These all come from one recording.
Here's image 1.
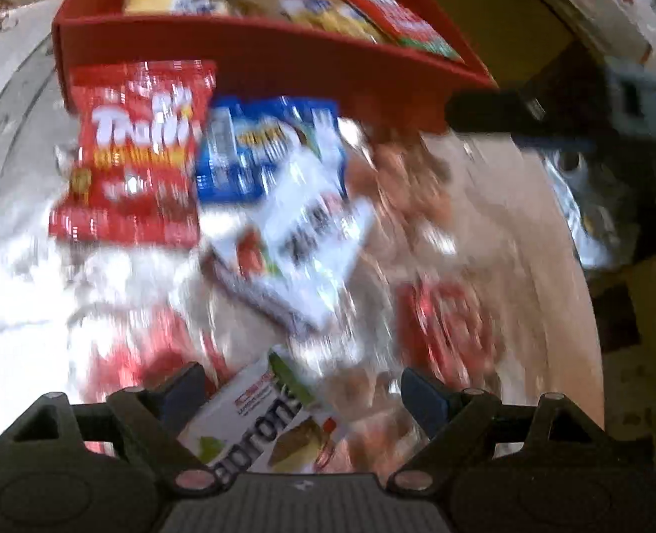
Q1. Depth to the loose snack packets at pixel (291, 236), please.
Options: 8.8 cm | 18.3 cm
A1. 18.3 cm

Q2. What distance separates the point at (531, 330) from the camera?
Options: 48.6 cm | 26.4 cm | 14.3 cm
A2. 26.4 cm

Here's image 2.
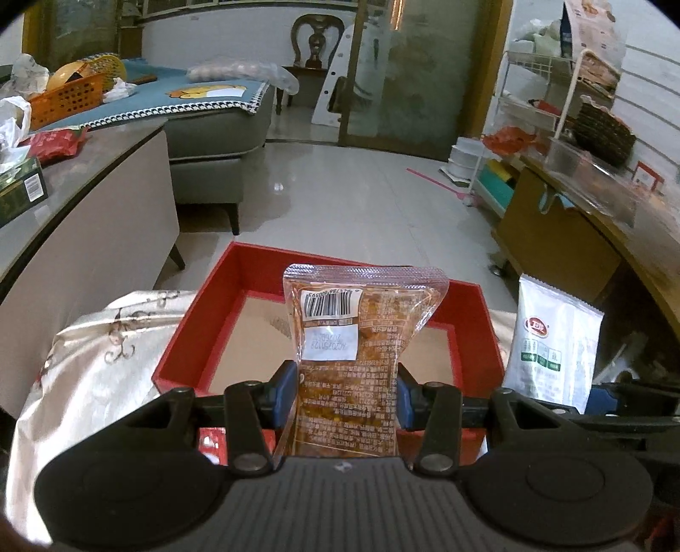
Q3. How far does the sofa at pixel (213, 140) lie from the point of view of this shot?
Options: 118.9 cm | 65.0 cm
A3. 65.0 cm

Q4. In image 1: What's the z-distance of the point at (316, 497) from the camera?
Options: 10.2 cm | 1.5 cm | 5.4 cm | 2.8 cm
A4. 5.4 cm

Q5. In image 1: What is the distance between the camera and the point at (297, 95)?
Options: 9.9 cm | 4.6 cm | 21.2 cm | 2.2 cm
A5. 21.2 cm

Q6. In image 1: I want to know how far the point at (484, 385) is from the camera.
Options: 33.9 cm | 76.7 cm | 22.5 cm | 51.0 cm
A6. 22.5 cm

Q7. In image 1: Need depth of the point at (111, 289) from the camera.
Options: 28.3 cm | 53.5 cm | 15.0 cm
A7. 15.0 cm

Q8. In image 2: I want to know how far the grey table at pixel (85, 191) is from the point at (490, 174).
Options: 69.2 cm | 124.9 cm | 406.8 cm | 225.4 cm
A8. 124.9 cm

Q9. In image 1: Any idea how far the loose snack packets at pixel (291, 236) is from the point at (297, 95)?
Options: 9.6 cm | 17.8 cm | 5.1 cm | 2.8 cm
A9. 9.6 cm

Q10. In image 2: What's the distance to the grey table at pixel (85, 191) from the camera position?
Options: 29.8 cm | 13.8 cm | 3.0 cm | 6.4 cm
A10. 29.8 cm

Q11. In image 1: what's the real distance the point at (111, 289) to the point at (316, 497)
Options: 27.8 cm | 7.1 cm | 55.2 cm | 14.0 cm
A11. 14.0 cm

